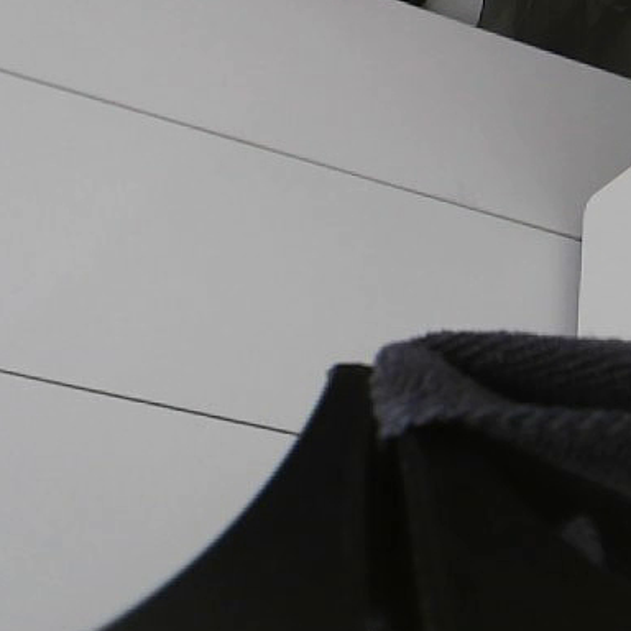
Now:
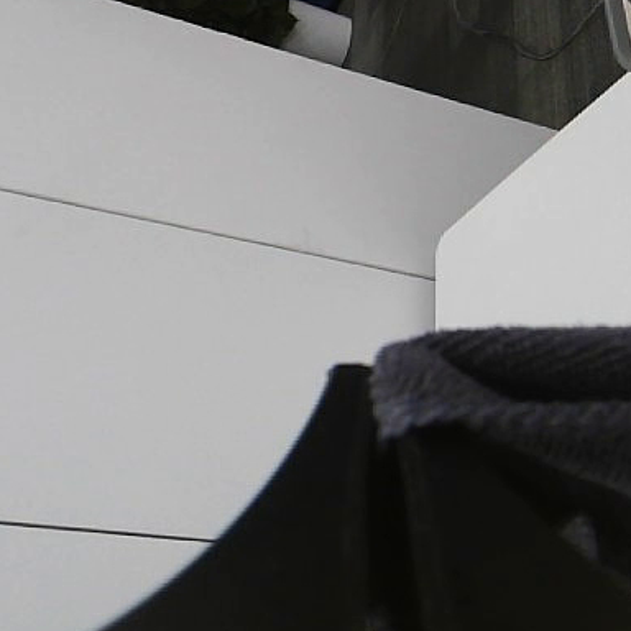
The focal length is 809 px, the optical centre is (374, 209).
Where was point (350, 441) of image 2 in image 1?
on the gripper
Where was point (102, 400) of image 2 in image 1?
[280, 318]
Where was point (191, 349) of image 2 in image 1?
[355, 282]
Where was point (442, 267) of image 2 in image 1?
[588, 228]
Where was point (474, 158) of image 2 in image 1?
[622, 126]
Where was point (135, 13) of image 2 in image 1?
out of view
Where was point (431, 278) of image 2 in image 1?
[577, 238]
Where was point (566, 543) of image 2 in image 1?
on the gripper
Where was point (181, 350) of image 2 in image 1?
[347, 282]
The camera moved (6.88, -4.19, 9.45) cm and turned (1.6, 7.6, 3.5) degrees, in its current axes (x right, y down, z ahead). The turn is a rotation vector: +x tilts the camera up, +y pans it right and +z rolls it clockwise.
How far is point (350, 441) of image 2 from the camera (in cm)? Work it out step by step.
In image 1: it moves with the camera, so can't triangulate
Depth by eye ≈ 9.3 cm
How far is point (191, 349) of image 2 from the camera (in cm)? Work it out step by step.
In image 1: (355, 282)
Lens distortion: small
Without the rotation = (355, 282) rotated by (-1.6, -7.6, -3.5) degrees = (252, 310)
Disparity in x = 252 - 191 = 61 px
Pixels from centre = 252 - 374 = -122 px
Depth = (focal length × move right - pixels from centre × move ahead) / disparity = (809 × 6.88 - (-122) × 9.45) / 61 = (5565.92 - (-1152.9)) / 61 = 6718.82 / 61 = 110.1 cm
